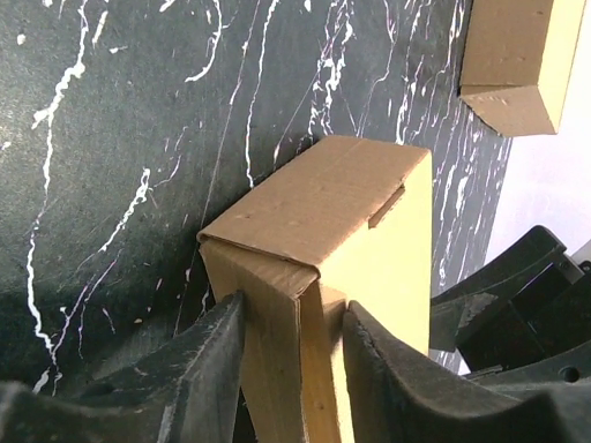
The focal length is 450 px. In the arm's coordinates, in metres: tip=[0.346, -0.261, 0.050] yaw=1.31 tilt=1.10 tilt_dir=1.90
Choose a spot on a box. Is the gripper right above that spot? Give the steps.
Box: pixel (331, 232)
Going straight down, the gripper lands at: (210, 284)
Offset right in the image ≈ 0.007 m
Offset up in the image ≈ 0.026 m
Image right, in the arm's axes = (cos(yaw), sin(yaw)) = (cos(1.31), sin(1.31)) = (0.258, 0.966)
Image up, in the arm's axes = (-sin(yaw), cos(yaw)) = (-0.966, 0.258)
Move = offset right × image right + offset up × image up = 0.007 × (0.258, 0.966) + 0.026 × (-0.966, 0.258) = (-0.023, 0.013) m
Goal = tip + move = (0.346, -0.261) + (-0.023, 0.013) = (0.323, -0.248) m
Distance to move = √((-0.023)² + 0.013²) = 0.026 m
Lined up (within 0.02 m)? 0.026 ≥ 0.02, so no
